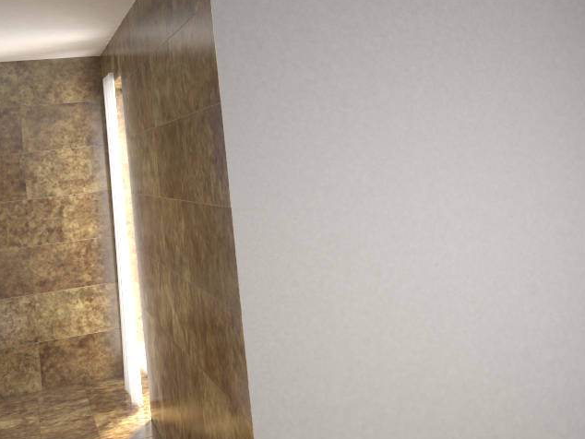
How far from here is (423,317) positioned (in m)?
2.97

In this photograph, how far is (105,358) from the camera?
21.0 feet

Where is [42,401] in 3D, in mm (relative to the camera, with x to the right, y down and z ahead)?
(-1778, 1271, 5980)

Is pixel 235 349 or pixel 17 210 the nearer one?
pixel 235 349

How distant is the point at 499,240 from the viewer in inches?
121

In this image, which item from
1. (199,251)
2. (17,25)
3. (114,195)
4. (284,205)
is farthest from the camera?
(114,195)

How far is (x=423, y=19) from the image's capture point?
9.59ft

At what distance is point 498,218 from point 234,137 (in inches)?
42.1

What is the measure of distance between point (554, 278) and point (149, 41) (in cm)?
221

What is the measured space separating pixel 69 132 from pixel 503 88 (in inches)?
160

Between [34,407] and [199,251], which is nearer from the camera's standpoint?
[199,251]

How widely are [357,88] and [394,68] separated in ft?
0.55

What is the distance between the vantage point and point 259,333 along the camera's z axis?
2778 millimetres

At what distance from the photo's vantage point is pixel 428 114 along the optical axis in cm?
295

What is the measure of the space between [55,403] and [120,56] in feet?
8.27

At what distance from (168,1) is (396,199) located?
1.34 m

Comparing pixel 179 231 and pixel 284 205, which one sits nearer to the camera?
pixel 284 205

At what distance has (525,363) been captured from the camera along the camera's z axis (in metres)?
3.12

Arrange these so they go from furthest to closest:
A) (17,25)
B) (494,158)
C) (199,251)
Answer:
(17,25)
(199,251)
(494,158)

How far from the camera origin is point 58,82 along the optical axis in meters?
6.16

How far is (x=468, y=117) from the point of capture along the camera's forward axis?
9.84 feet

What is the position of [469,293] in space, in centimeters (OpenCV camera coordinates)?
(65, 27, 303)

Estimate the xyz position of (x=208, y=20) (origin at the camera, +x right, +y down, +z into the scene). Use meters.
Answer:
(-0.30, -0.69, 2.73)
